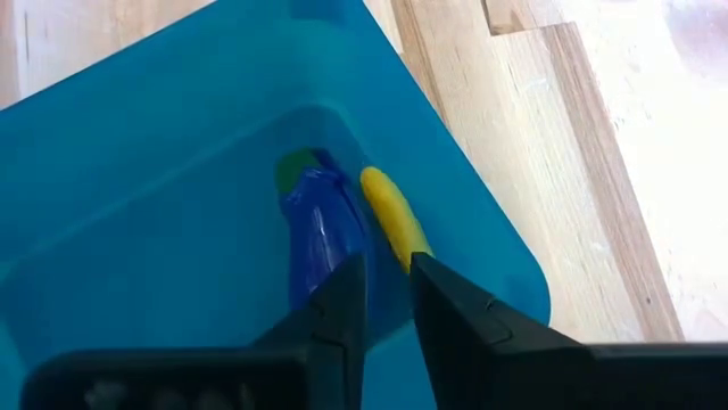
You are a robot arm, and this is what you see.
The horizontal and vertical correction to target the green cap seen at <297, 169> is 3.8 centimetres left and 1.4 centimetres up.
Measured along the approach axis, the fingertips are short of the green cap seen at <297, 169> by 5.8 centimetres.
